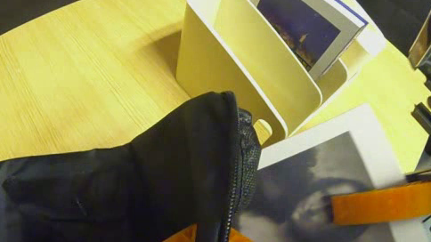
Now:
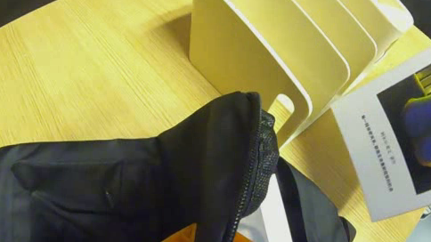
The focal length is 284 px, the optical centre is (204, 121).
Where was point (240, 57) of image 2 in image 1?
[224, 81]
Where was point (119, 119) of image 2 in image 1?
[112, 136]
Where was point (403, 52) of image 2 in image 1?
[375, 72]
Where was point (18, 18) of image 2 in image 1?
[9, 30]
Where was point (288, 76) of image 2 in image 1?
[265, 103]
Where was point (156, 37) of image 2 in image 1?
[144, 56]
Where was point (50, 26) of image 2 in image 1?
[41, 40]
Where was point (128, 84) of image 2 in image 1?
[119, 102]
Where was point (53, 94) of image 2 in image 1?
[48, 111]
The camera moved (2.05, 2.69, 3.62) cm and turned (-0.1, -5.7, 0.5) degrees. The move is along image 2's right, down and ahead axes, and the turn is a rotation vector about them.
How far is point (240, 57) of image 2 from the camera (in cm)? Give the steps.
Match in image 1: (224, 81)
Lens distortion: too large to triangulate
Depth by eye ≈ 30.0 cm
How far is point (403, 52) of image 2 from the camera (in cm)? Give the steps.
Match in image 1: (375, 72)
Lens distortion: too large to triangulate
Depth by eye ≈ 52.2 cm
